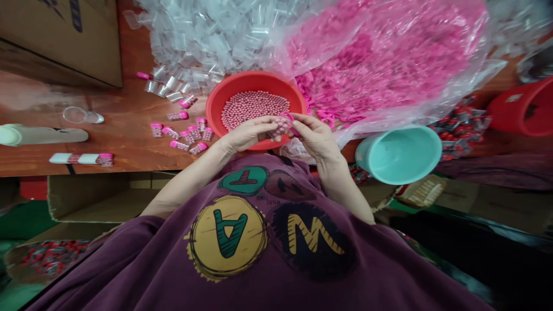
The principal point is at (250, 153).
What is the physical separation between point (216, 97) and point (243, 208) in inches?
16.89

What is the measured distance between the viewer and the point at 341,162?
269 millimetres

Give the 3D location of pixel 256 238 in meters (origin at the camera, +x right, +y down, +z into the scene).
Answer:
(0.006, 0.117, 0.141)

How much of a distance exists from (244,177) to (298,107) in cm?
40.2

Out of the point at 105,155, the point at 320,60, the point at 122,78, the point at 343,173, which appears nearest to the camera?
the point at 343,173

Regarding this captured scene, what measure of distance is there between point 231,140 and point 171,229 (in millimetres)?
192

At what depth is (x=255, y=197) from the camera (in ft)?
0.649

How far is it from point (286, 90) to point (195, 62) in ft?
1.173

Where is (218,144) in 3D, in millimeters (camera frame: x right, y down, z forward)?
(-67, -23, 280)

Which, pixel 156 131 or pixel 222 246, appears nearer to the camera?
pixel 222 246

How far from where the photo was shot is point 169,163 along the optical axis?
0.570 meters

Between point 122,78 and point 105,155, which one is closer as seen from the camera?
point 122,78

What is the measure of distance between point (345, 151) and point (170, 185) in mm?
711

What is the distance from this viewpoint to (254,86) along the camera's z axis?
0.482 meters

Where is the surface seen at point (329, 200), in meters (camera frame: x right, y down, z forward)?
(0.127, 0.103, 0.222)

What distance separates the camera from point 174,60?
1.488 feet

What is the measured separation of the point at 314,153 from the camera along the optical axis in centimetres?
29.2

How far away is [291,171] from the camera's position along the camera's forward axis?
11.43 inches

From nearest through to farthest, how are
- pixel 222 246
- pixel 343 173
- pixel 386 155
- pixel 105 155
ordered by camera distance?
pixel 222 246
pixel 343 173
pixel 105 155
pixel 386 155

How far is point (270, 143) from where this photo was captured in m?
0.504

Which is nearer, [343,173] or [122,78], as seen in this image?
[343,173]

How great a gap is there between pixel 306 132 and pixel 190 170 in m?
0.256

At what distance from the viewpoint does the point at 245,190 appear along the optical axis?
0.632 ft
